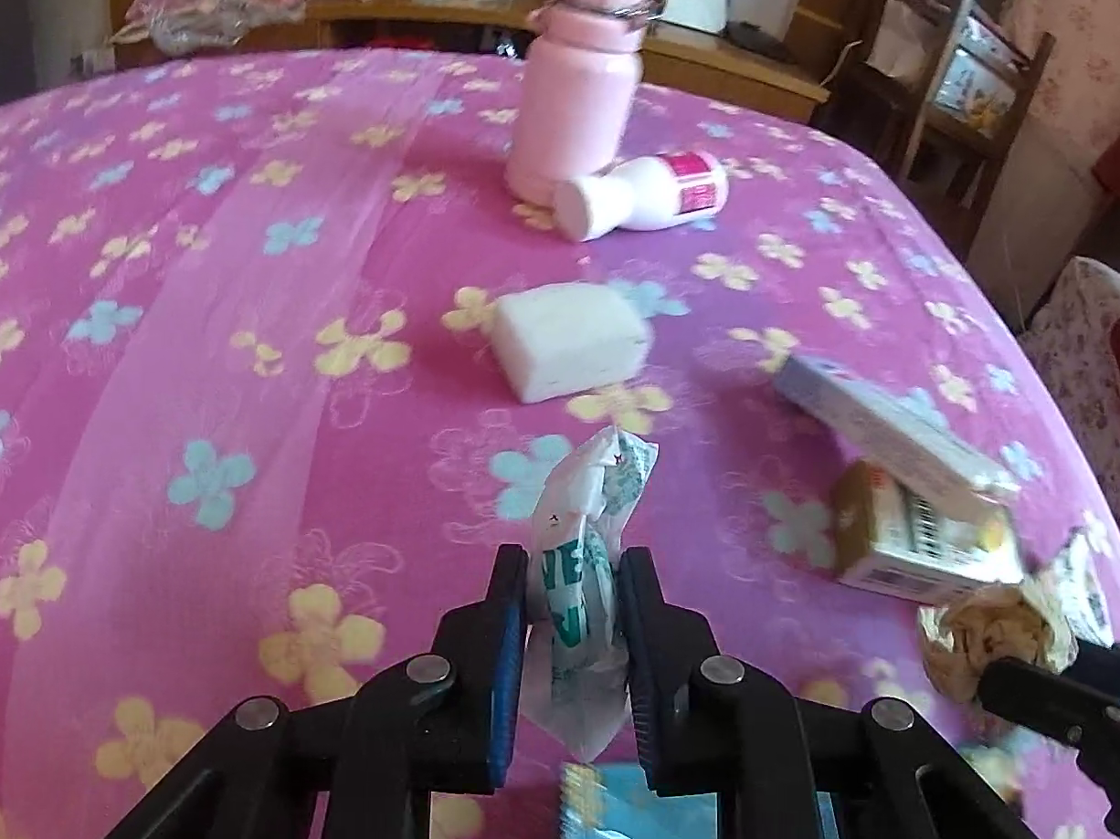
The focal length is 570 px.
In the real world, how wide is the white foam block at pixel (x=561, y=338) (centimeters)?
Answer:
I'd put it at 6.4 cm.
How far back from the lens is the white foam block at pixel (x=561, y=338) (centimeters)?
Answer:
The camera is 22.2 cm from the white foam block at pixel (x=561, y=338).
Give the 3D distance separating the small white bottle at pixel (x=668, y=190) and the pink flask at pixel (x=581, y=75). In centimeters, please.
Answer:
Approximately 8.7 cm.
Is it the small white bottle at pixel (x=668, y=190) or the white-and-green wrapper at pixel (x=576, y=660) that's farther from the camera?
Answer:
the small white bottle
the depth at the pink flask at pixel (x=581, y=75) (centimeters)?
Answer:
The pink flask at pixel (x=581, y=75) sits about 26.9 cm away.
